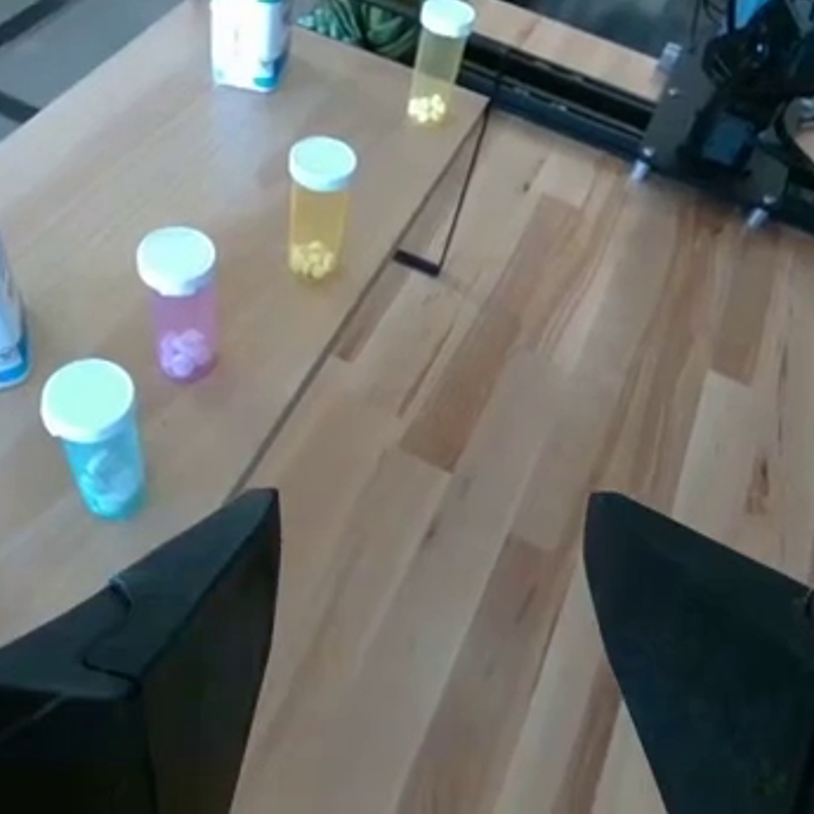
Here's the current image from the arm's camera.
<question>To put the yellow bottle near column 322, row 156 where the pink bottle near column 175, row 251 is, should it go right or left in the photo?</question>
<answer>left</answer>
<question>Is the pink bottle near column 175, row 251 too wide to grasp if the fingers open to 0.01 m? Reply YES or NO.</question>
<answer>YES</answer>
